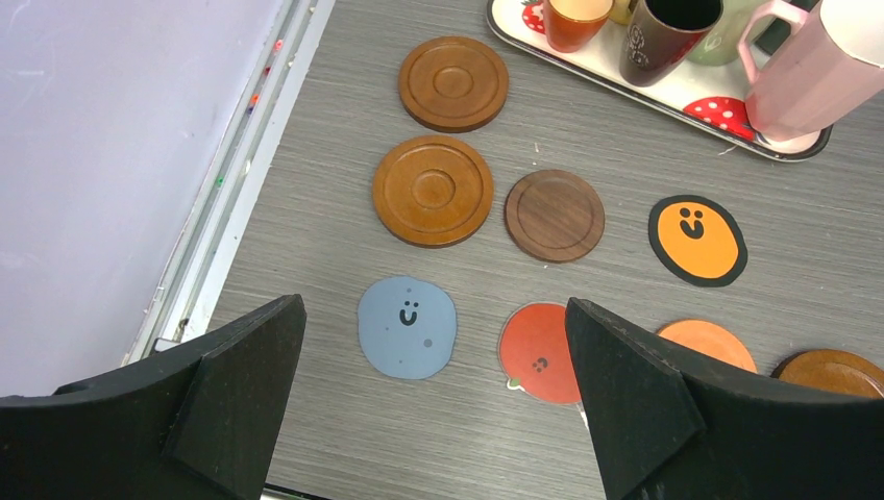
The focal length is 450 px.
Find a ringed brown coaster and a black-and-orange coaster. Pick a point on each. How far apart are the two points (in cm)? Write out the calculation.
Ringed brown coaster: pixel (452, 72), depth: about 44.9 cm
Black-and-orange coaster: pixel (697, 244), depth: about 39.8 cm
Gap across the image: about 27.7 cm
Depth gap = 44.9 - 39.8 = 5.1 cm
Straight-line distance = sqrt(gap across the image^2 + depth gap^2) = sqrt(27.7^2 + 5.1^2) = 28.2 cm
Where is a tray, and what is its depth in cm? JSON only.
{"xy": [697, 85], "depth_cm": 44.9}
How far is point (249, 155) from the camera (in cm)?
44.9
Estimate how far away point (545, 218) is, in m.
0.40
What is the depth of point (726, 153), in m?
0.43
